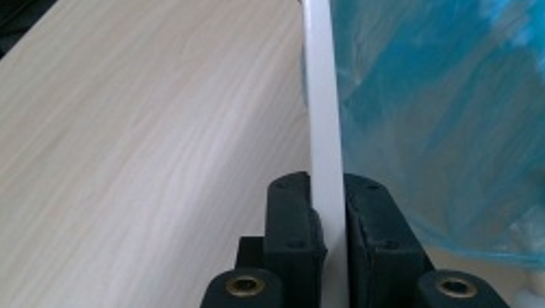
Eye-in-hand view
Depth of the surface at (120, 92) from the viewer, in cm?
46.7
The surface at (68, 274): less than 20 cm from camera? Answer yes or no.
No.
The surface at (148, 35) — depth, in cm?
50.1
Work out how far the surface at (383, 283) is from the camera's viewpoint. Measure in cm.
7.7
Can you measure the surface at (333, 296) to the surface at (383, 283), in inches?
0.5
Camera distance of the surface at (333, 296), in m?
0.086
